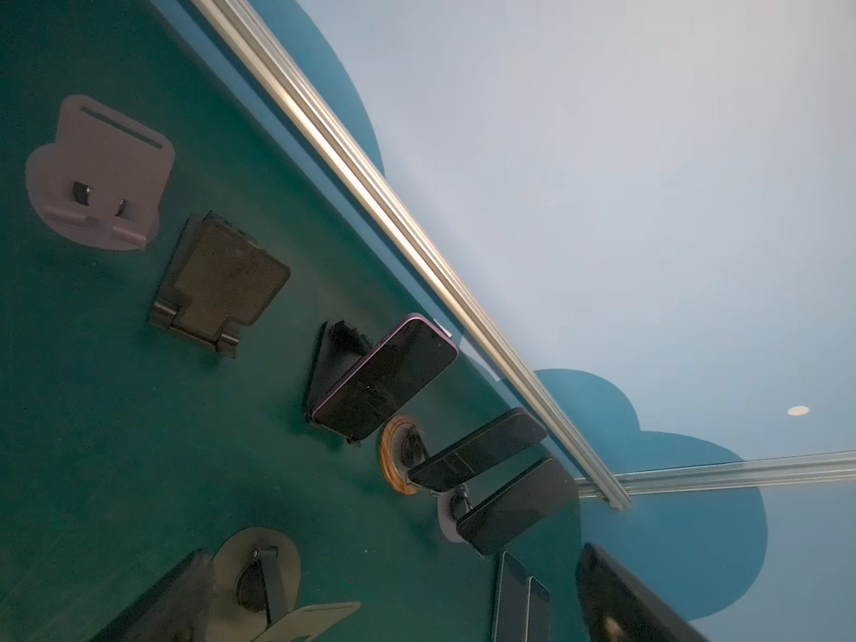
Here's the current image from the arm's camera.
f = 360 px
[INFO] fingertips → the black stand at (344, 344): 343 mm
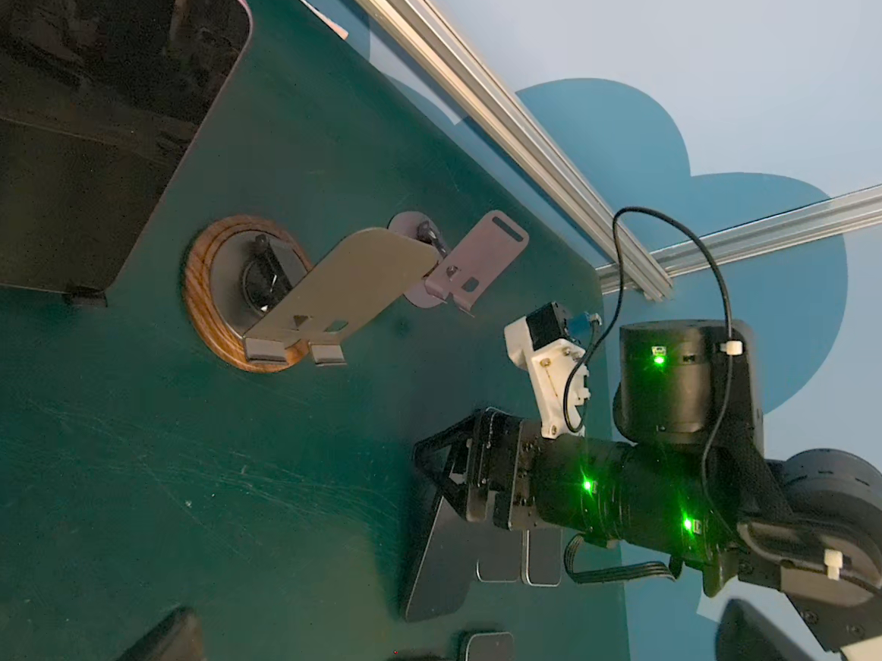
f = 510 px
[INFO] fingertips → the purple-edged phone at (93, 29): 185 mm
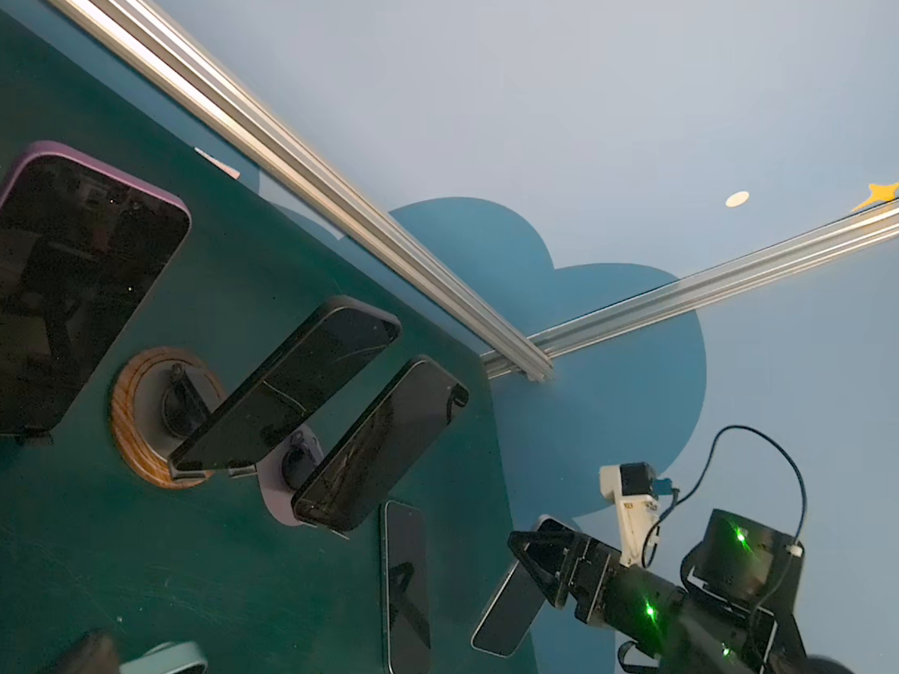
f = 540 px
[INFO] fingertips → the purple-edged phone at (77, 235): 196 mm
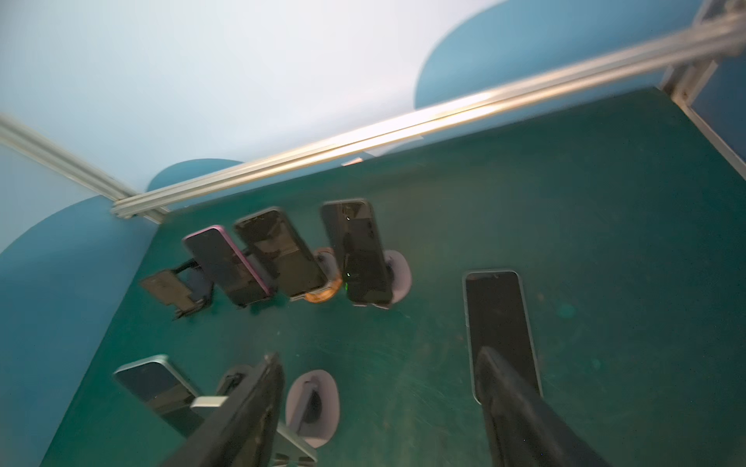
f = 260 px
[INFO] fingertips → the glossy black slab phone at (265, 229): 294 mm
